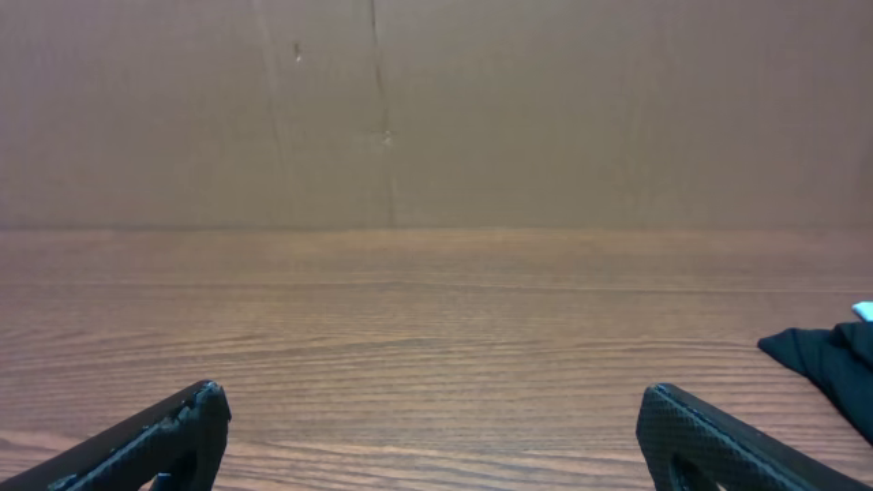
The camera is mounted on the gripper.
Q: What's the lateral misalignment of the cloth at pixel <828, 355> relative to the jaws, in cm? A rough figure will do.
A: right by 30 centimeters
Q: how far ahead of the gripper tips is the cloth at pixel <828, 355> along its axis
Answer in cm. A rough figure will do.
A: ~20 centimeters
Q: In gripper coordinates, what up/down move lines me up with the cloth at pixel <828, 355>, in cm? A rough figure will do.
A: down by 15 centimeters
